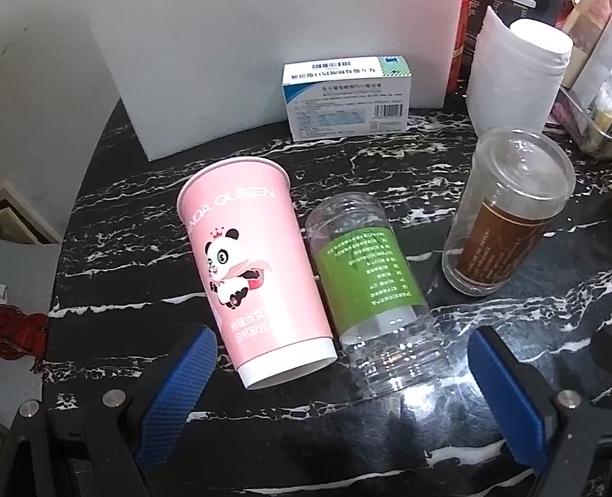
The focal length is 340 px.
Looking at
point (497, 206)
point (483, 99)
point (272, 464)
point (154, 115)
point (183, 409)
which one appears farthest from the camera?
point (154, 115)

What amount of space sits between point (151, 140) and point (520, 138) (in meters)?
0.36

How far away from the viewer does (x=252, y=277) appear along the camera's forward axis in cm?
19.0

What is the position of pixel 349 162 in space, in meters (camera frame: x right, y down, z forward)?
(0.041, -0.083, 0.320)

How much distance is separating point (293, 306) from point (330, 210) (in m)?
0.07

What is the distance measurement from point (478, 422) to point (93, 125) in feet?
2.44

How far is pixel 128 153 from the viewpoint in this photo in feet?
1.27

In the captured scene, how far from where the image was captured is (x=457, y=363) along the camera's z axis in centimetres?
21.2

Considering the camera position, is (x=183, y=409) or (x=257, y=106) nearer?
(x=183, y=409)

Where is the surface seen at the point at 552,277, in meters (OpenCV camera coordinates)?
(0.203, 0.027, 0.228)

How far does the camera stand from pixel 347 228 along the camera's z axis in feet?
0.70

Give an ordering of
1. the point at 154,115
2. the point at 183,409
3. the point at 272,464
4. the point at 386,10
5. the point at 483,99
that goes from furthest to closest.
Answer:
the point at 154,115, the point at 483,99, the point at 386,10, the point at 272,464, the point at 183,409

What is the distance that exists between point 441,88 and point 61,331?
1.559 ft

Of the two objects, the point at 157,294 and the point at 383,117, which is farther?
the point at 383,117

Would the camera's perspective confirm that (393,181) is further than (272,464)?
Yes

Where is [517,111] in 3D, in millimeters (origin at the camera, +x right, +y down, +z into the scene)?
(193, -126, 251)

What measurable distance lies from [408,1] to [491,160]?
197 mm

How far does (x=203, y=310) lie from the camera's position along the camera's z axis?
263 mm

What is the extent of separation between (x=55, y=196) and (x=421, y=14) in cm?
86.4

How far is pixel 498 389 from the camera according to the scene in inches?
3.26

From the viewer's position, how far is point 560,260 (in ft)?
0.77

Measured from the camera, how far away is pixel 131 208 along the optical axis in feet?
1.09

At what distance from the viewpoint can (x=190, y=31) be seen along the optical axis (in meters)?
0.26
